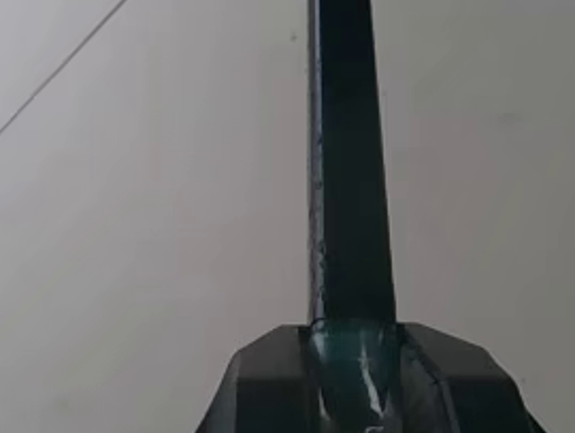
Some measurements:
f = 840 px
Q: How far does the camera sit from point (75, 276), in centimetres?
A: 23.9 cm.
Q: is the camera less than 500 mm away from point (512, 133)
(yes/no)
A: Yes.
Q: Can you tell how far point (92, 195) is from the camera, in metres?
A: 0.264 m.
